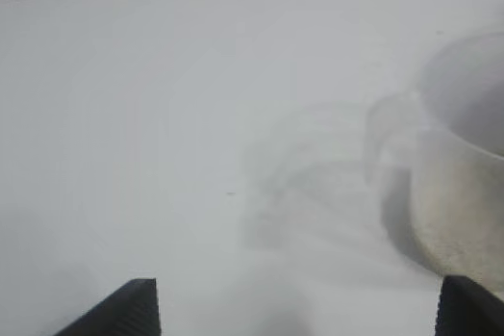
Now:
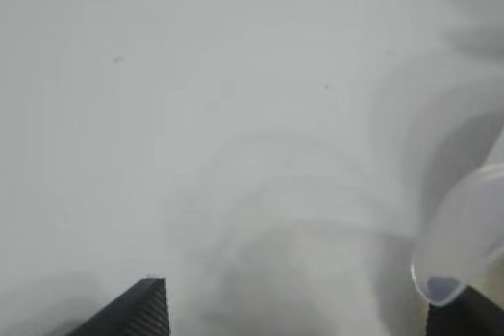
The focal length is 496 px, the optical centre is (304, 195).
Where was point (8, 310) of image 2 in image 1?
[140, 204]
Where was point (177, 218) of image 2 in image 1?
[244, 150]
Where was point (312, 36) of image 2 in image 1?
[367, 10]
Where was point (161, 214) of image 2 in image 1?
[234, 148]
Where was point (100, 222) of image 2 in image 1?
[195, 154]
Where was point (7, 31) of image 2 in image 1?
[149, 39]
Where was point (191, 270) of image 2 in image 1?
[250, 182]
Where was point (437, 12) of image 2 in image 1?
out of view
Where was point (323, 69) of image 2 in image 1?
[372, 36]
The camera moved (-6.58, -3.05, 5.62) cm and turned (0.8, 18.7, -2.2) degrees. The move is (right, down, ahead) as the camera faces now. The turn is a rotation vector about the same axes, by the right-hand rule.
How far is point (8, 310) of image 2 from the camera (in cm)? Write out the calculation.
In image 1: (140, 204)
Lens distortion: small
With the camera's turn undone = (140, 204) rotated by (-0.8, -18.7, 2.2) degrees = (-70, 202)
Parallax in y = 202 - 310 = -108 px
Pixels from centre = 202 - 195 = 7 px
Depth = (focal length · move down - pixels from centre · move ahead) / parallax = (496 · (-3.05) - 7 · 5.62) / (-108) = (-1512.8 - 39.34) / (-108) = -1552.14 / (-108) = 14.4 cm
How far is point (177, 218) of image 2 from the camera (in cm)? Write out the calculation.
In image 1: (244, 150)
Lens distortion: small
With the camera's turn undone = (244, 150) rotated by (-0.8, -18.7, 2.2) degrees = (69, 147)
Parallax in x = 69 - 177 = -108 px
Pixels from centre = 69 - 304 = -235 px
Depth = (focal length · move right - pixels from centre · move ahead) / parallax = (496 · (-6.58) - (-235) · 5.62) / (-108) = (-3263.68 - (-1320.7)) / (-108) = -1942.98 / (-108) = 18.0 cm
